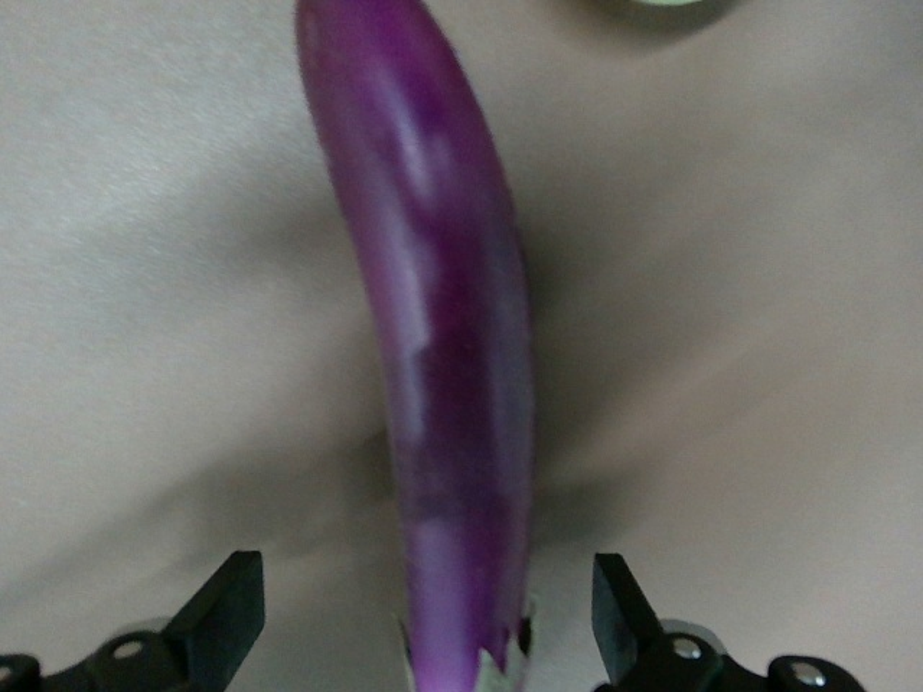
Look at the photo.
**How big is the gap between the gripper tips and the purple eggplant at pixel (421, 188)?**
4.2 inches.

